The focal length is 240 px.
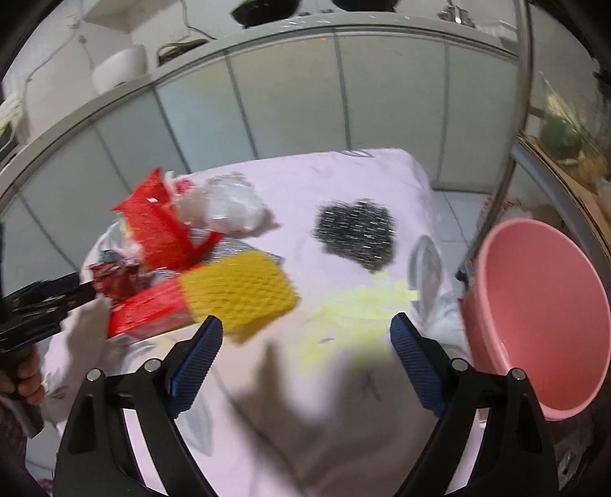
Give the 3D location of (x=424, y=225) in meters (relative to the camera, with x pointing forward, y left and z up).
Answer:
(0.204, -0.113, 0.026)

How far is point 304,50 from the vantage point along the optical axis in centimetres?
58.8

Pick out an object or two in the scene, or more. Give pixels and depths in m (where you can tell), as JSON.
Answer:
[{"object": "steel scourer", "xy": [357, 233], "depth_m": 0.188}, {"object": "clear plastic bag", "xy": [233, 208]}, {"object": "pink bin", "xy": [535, 310]}]

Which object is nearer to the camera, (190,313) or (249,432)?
(249,432)

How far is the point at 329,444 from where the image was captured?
11.1 cm

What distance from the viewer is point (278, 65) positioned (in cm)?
64.2

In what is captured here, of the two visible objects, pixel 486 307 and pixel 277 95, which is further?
pixel 277 95

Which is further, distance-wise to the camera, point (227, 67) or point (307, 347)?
point (227, 67)

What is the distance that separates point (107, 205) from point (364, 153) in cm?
81.8

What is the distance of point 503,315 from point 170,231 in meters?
0.43

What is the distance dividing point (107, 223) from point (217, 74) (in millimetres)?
680

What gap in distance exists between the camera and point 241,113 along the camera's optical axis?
2.629ft

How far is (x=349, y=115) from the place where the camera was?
2.518 ft

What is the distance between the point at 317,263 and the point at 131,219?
0.18 metres

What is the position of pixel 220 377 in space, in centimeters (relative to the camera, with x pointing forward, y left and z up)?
(15.2, 6.5, -9.5)

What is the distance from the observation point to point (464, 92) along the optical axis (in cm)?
57.4

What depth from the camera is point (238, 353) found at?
16.5 centimetres

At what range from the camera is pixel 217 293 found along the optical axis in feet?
0.51
